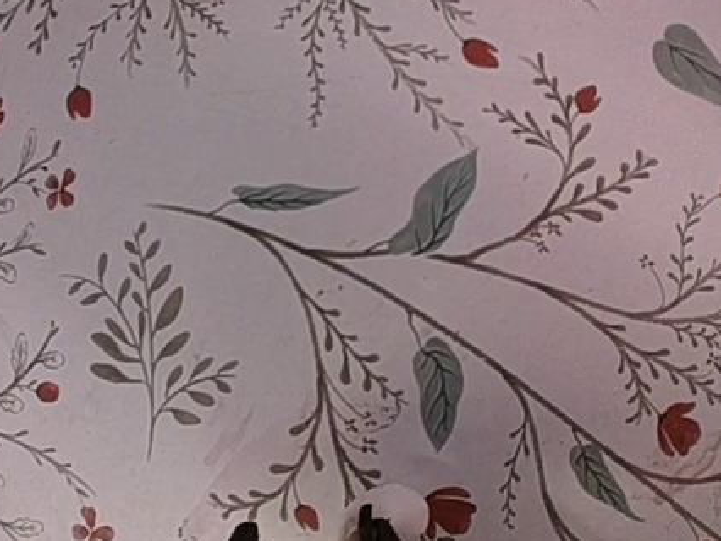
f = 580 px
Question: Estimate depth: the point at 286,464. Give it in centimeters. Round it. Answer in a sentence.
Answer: The depth of the point at 286,464 is 12 centimeters.

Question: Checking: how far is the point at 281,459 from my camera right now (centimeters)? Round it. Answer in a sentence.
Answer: The point at 281,459 is at a depth of 12 centimeters.

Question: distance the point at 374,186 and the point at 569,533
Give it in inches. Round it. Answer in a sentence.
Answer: The direct distance between the point at 374,186 and the point at 569,533 works out to 3 inches.

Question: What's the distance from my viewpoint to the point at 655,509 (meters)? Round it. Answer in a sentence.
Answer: The estimated depth of the point at 655,509 from the camera is 0.11 meters.

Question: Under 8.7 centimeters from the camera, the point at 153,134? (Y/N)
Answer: N

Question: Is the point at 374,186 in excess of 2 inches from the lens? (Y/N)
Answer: Y

